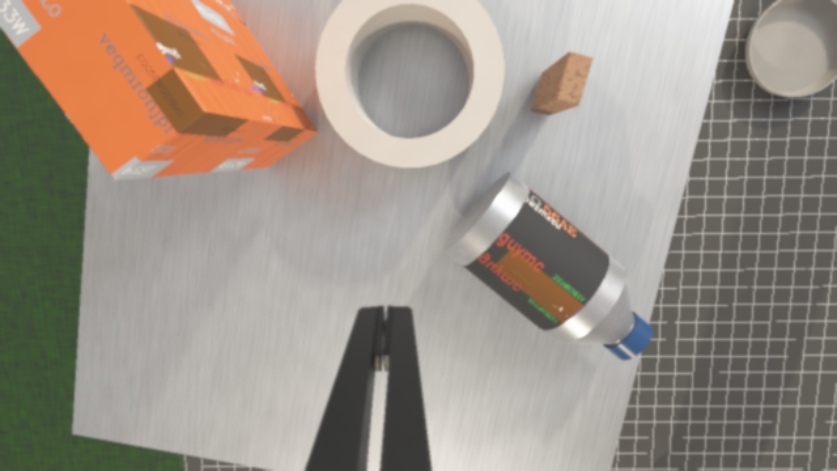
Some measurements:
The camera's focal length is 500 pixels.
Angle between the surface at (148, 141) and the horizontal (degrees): 1
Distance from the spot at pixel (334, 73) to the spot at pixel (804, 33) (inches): 12
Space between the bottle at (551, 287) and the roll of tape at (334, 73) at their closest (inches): 1
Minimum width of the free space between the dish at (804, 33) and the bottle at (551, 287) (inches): 6
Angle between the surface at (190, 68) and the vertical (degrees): 0
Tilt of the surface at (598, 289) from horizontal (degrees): 21
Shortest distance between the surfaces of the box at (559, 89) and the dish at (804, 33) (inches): 5
